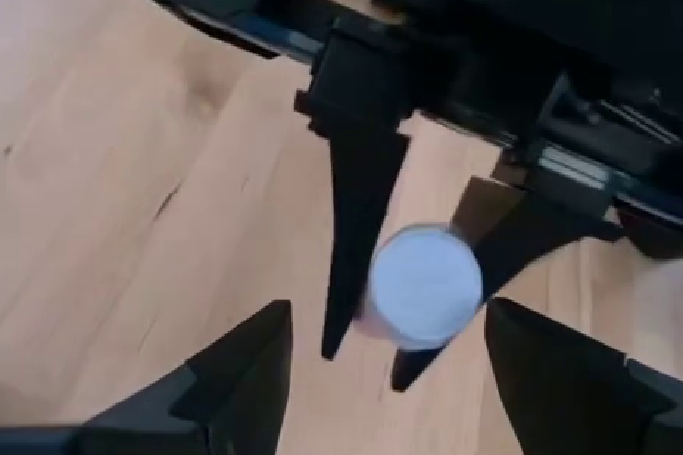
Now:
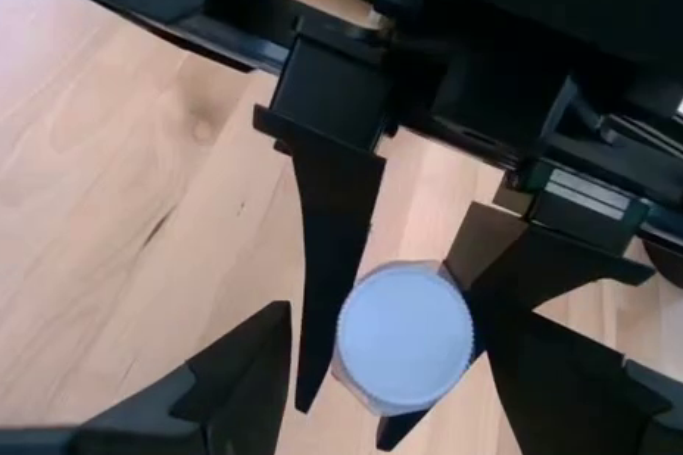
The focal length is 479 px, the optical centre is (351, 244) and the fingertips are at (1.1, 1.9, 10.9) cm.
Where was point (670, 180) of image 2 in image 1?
[641, 156]
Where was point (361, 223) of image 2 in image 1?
[381, 195]
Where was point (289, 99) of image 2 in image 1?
[325, 85]
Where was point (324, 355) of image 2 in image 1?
[350, 307]
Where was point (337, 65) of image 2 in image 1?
[366, 57]
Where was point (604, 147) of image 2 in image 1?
[589, 129]
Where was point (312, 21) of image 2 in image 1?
[346, 19]
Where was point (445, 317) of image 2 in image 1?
[458, 269]
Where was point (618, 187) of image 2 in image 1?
[600, 162]
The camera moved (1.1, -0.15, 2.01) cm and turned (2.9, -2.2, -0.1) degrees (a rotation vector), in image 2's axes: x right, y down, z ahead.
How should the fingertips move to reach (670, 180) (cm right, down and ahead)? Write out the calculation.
Same point in image 1: (641, 156)
Lens distortion: small
Without the rotation = (641, 156) rotated by (-2.9, 2.2, 0.1) degrees = (664, 180)
Disparity in x = 664 - 670 = -6 px, too small to triangulate
Estimated depth: about 10.7 cm
Right of the camera = (x - centre x) * depth / focal length = (670 - 351) * 10.7 / 479 = 7.1 cm
Down from the camera = (y - centre y) * depth / focal length = (180 - 244) * 10.7 / 479 = -1.4 cm
Offset = (right, down, depth) - fingertips = (7.1, -1.4, 10.7) - (1.1, 1.9, 10.9) = (6.0, -3.3, -0.2) cm
Between the fingers? no
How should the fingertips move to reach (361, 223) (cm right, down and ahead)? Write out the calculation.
Same point in image 1: (381, 195)
Lens distortion: small
Without the rotation = (381, 195) rotated by (-2.9, 2.2, 0.1) degrees = (399, 219)
Disparity in x = 399 - 361 = 38 px
Pixels from centre = 399 - 351 = 48 px
Depth = (focal length * move right - pixels from centre * move ahead) / disparity = (479 * 1.1 - 48 * 2.01) / 38 = (526.9 - 96.48) / 38 = 430.42 / 38 = 11.3 cm
Right of the camera = (x - centre x) * depth / focal length = (361 - 351) * 11.3 / 479 = 0.2 cm
Down from the camera = (y - centre y) * depth / focal length = (223 - 244) * 11.3 / 479 = -0.5 cm
Offset = (right, down, depth) - fingertips = (0.2, -0.5, 11.3) - (1.1, 1.9, 10.9) = (-0.9, -2.4, 0.4) cm
Between the fingers? no
